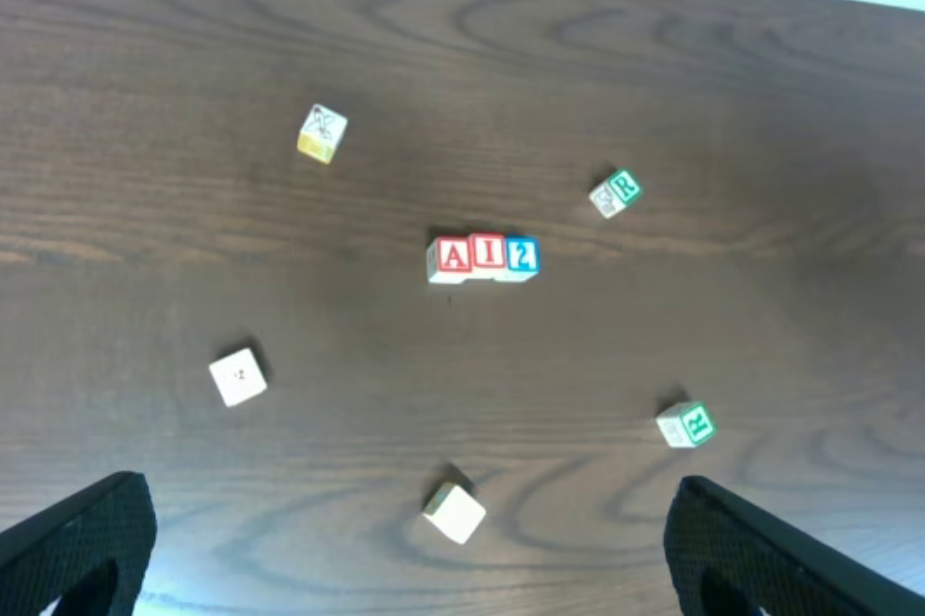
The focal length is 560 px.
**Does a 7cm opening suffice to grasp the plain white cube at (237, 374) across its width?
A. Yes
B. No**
A

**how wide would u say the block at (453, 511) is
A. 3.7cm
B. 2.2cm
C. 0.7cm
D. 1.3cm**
A

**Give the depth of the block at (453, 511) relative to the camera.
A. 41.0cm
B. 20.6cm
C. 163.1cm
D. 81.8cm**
A

